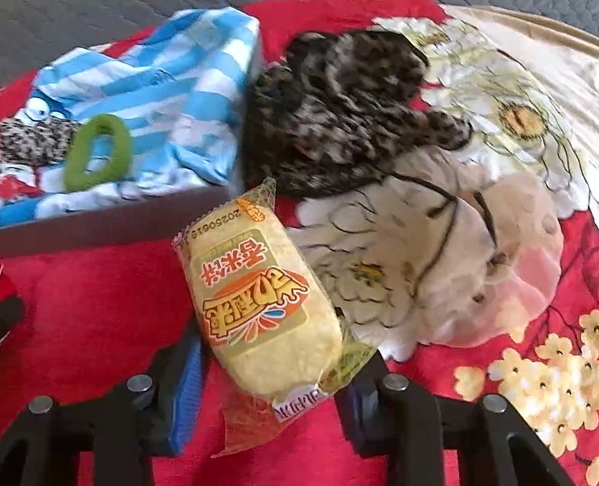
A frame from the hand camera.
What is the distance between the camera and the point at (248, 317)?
0.09 m
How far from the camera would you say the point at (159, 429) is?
0.06 m
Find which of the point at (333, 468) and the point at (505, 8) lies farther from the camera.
the point at (505, 8)
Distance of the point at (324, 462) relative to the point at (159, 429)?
0.08 m
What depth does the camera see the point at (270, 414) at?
0.09 m
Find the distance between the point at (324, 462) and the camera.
0.12 m
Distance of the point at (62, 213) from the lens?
0.18 m
